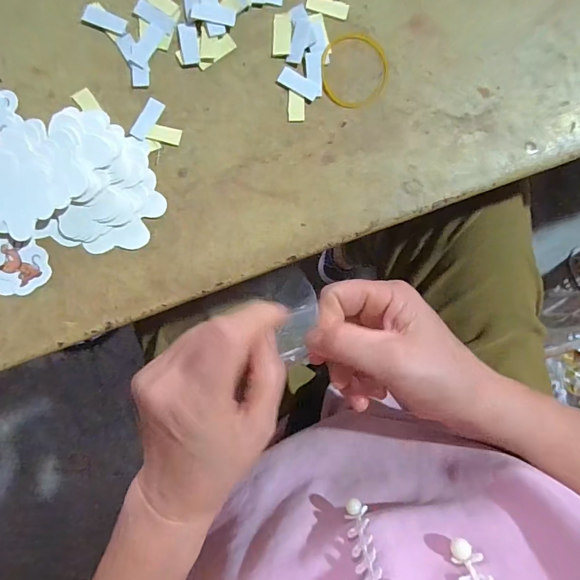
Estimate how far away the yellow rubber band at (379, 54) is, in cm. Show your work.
Edges: (355, 33), (355, 109)
True size ≈ 5.1 cm
Apparent size = 109 - 33 = 76 px
Focal length ≈ 390 px
Depth = focal length × true size / apparent size = 390 × 5.1 / 76 = 26.2 cm
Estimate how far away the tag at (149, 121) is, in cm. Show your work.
Edges: (158, 101), (136, 138)
True size ≈ 2.9 cm
Apparent size = √((158 - 136)² + (138 - 101)²) = 43 px
Depth = focal length × true size / apparent size = 390 × 2.9 / 43 = 26.3 cm
